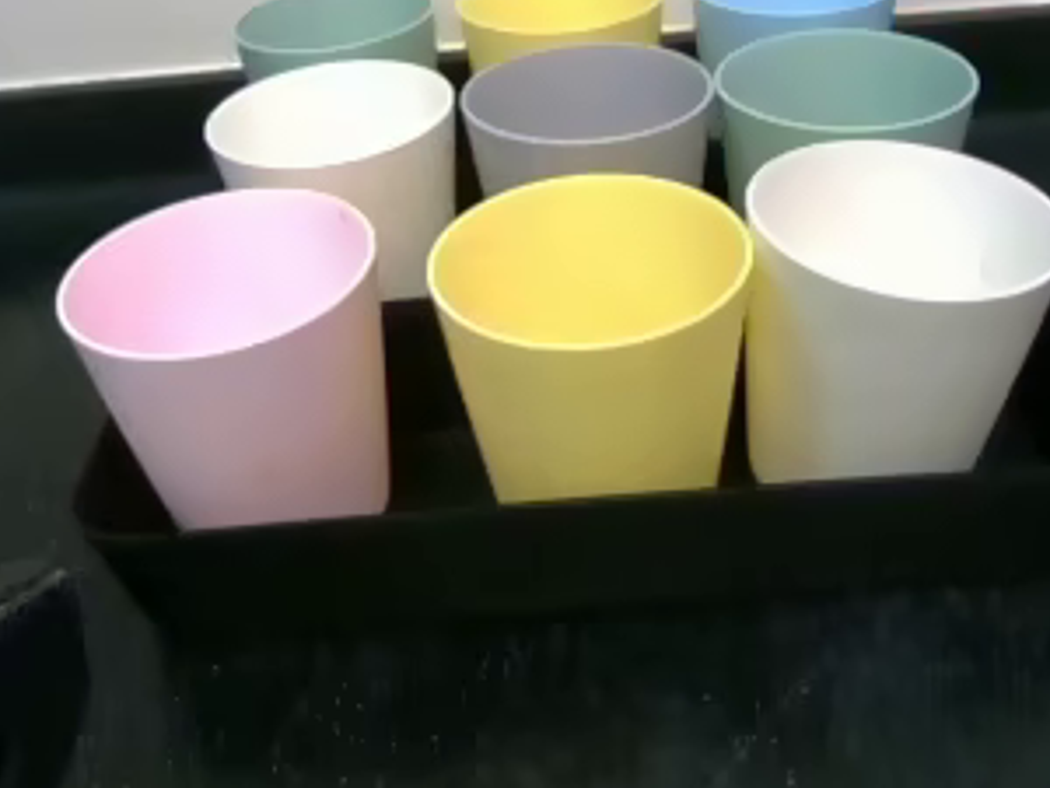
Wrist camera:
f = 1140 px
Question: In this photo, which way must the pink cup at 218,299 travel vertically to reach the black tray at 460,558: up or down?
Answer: down

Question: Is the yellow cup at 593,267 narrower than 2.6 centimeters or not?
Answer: no

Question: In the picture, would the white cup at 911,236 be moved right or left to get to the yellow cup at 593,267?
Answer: left

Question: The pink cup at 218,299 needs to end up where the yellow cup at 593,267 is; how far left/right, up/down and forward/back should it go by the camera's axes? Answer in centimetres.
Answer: 9.3 centimeters to the right, then 0.8 centimeters up, then 0.5 centimeters forward

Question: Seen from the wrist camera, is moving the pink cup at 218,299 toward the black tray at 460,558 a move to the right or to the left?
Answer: right

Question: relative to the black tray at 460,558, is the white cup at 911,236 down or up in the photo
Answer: up

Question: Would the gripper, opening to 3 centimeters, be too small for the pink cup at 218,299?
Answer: yes

